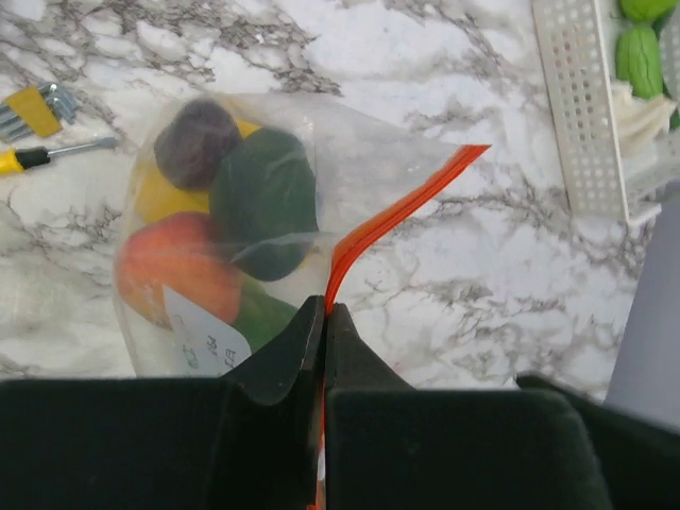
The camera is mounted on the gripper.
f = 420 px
Query: Which is farther away in this picture, the spot at column 437, row 219 or the spot at column 123, row 366? Tell me briefly.
Result: The spot at column 437, row 219 is further away.
Query: Camera-to-spot at column 510, row 295 range? Tell me briefly.
Result: Estimated at 54.6 centimeters.
Query: What's the range from the camera to the spot at column 301, row 135? Tell me briefly.
Result: Close to 40.1 centimeters.
Query: The spot at column 621, row 103 or the spot at column 333, row 379, farther from camera? Tell me briefly.
Result: The spot at column 621, row 103 sits farther back.
Query: Estimate the distance from the camera to the spot at column 439, row 274. Tell me briefly.
Result: The spot at column 439, row 274 sits about 49.4 centimeters away.
Query: Give me the direct distance from the spot at column 439, row 274 to the spot at column 301, row 135. Tell me briefly.
Result: Estimated: 22.7 centimeters.
Query: Measure how far the spot at column 437, row 219 and the spot at column 510, row 295 are from each other. Tell me briefly.
Result: That's roughly 16.0 centimeters.
Query: distance from the spot at column 123, row 366 to the spot at column 621, row 103? Tell me briefly.
Result: Looks like 59.5 centimeters.
